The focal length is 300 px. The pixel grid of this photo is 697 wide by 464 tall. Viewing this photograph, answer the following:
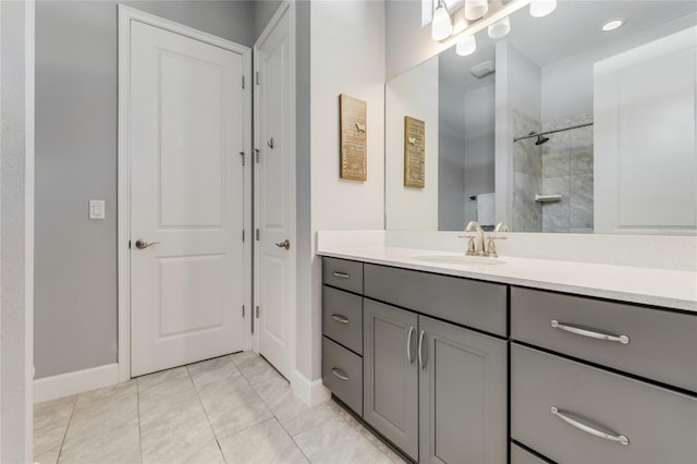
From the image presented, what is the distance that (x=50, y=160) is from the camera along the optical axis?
5.56 ft

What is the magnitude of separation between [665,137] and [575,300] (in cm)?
77

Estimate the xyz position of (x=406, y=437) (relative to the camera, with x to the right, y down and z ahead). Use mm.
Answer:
(223, 785, 1152)

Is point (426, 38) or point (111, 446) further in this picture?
point (426, 38)

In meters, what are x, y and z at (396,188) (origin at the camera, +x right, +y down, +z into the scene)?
(0.31, -0.28, 1.94)

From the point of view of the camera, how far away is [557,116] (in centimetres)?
126

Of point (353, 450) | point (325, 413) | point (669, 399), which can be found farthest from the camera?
point (325, 413)

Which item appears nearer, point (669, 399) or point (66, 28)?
point (669, 399)

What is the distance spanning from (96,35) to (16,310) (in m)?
1.81

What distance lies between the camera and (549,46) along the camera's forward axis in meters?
1.31

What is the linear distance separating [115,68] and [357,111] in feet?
5.00

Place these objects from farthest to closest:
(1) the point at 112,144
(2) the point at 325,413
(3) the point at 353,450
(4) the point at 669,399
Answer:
(1) the point at 112,144 > (2) the point at 325,413 > (3) the point at 353,450 > (4) the point at 669,399

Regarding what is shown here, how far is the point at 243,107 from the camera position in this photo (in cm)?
230

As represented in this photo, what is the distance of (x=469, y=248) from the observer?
4.76ft

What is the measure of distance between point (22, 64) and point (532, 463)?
5.82ft

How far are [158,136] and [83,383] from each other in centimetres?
157

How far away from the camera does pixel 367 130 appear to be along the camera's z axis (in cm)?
190

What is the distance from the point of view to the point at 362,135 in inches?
72.8

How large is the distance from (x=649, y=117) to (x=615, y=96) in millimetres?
140

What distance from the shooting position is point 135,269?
1.93 meters

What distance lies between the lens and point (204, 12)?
7.07 feet

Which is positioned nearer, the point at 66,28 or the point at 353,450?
the point at 353,450

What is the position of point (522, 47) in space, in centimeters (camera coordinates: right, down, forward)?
(81, -86, 140)
